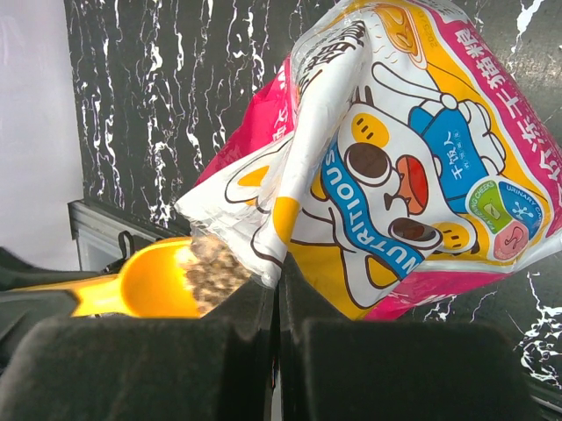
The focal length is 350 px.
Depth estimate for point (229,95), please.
That's 19.2 inches.

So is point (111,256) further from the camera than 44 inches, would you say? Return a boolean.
false

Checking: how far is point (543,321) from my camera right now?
Somewhere near 14.3 inches.

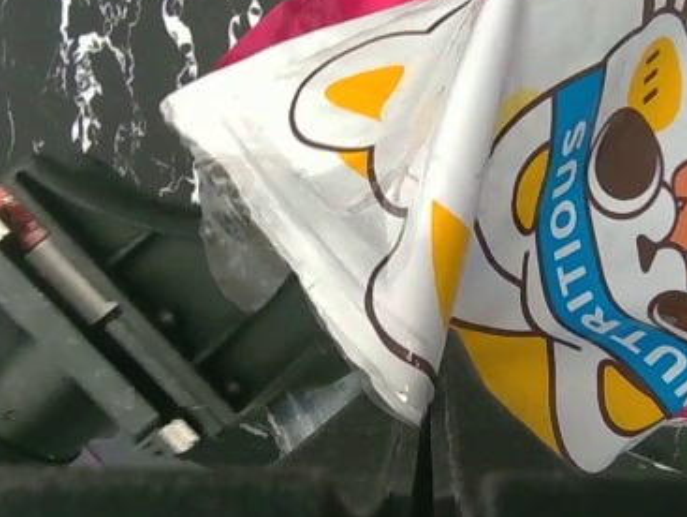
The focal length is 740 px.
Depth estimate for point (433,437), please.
That's 3.6 inches.

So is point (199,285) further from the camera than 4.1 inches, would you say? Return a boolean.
true

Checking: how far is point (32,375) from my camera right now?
Somewhere near 9.1 inches.

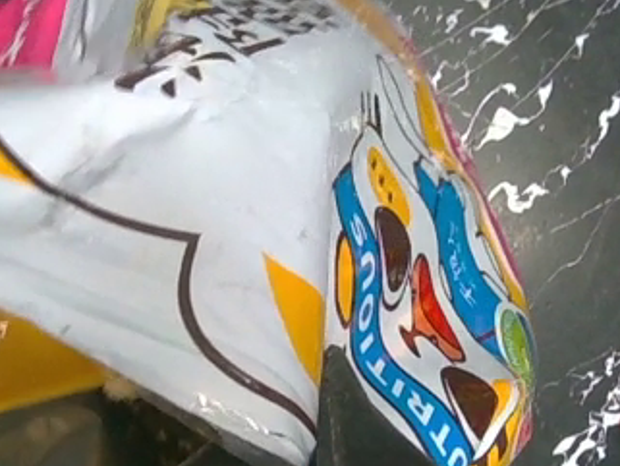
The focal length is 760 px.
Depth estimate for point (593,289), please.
That's 17.1 inches.

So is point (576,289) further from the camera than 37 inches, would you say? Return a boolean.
false

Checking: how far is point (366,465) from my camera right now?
Somewhere near 3.4 inches.

